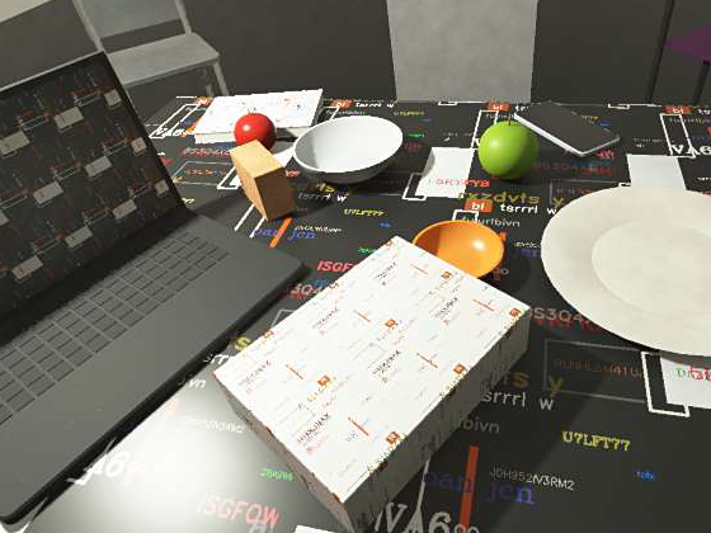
Measure the phone at (566, 128) to the bowl at (462, 246), straight line. No need to be exact.
Answer:
30 centimetres.
Measure the book at (277, 105) to the plate at (678, 270), straight line. No need to be exact.
Answer:
66 centimetres.
Measure the surface at (357, 293) to the surface at (493, 169), straight line. No need to be exact.
Answer:
28 centimetres.
Measure the surface at (264, 250) to the surface at (116, 249), straight line. No need to be exact.
Answer:
19 centimetres.
Measure the surface at (461, 135) to the surface at (507, 369), straight line. No need to be exact.
Answer:
43 centimetres.
quick q: the surface at (116, 249) under 40 centimetres from the cam? Reply YES or NO.
Answer:
NO.
Say which is more distant from the camera: the plate at (678, 270) or the phone at (566, 128).
Answer:
The phone.
The bowl at (462, 246) vs the surface at (357, 293): how much deeper into the scene is the first? No need to be exact.
Answer:
11 centimetres.
